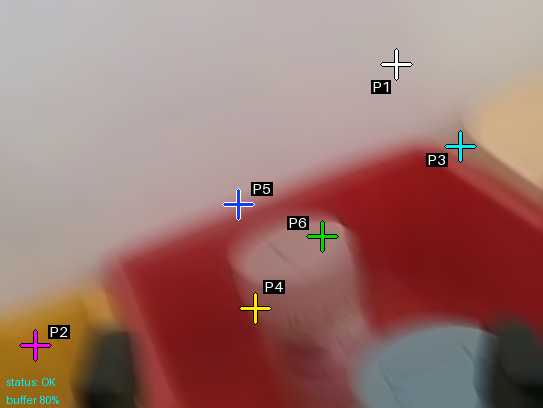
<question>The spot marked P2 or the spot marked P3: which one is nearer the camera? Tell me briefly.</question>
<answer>The spot marked P2, I think.</answer>
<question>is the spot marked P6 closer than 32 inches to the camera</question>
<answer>Yes</answer>
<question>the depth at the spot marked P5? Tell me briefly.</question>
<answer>16.7 inches from the camera.</answer>
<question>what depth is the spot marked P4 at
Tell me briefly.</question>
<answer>13.2 inches or so.</answer>
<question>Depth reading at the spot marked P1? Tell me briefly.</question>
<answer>Approximately 17.1 inches.</answer>
